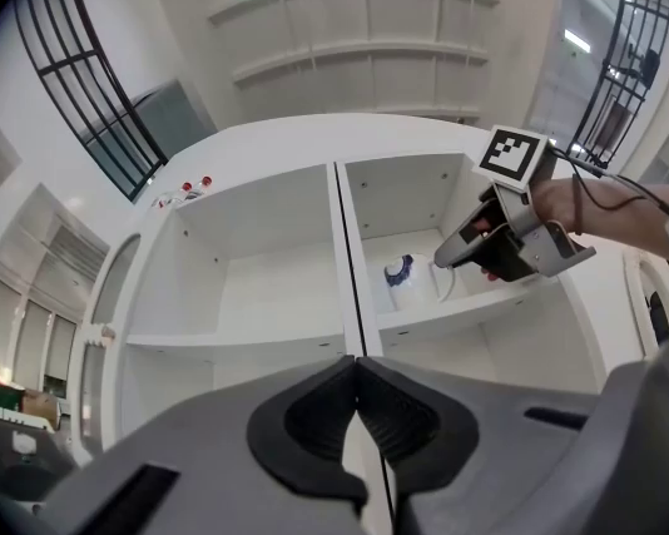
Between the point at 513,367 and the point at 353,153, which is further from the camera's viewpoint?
the point at 353,153

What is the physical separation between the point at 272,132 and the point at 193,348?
1588 mm

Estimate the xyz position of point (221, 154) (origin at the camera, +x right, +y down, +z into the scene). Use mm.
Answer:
(-894, -860, 1249)

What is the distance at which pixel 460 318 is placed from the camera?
0.674 ft

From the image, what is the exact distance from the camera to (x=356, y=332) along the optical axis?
180 millimetres

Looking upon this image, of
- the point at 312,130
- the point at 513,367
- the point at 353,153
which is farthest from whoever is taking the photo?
the point at 312,130

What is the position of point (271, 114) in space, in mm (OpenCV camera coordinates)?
(-1575, -3566, 3690)

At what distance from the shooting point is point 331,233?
1.742 feet

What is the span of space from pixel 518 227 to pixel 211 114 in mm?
4087

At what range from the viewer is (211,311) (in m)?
0.480

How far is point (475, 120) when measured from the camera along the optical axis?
335.6 centimetres

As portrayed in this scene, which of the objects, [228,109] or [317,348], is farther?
[228,109]

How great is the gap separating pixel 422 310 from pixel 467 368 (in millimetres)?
301

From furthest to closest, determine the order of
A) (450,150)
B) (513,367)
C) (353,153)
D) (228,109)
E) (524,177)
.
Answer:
1. (228,109)
2. (353,153)
3. (450,150)
4. (513,367)
5. (524,177)

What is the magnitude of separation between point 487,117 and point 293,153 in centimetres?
528.5

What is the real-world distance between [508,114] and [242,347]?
5.519 m

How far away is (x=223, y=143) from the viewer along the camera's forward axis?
4.643 ft

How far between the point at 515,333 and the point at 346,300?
323mm

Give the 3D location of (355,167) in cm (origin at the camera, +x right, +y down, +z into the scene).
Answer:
(3.7, -19.5, 34.0)

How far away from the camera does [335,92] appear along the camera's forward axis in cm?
337.1

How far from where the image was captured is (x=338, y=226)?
254mm

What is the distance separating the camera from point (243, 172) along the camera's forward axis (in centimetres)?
96.5

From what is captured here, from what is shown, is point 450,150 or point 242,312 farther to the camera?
point 242,312
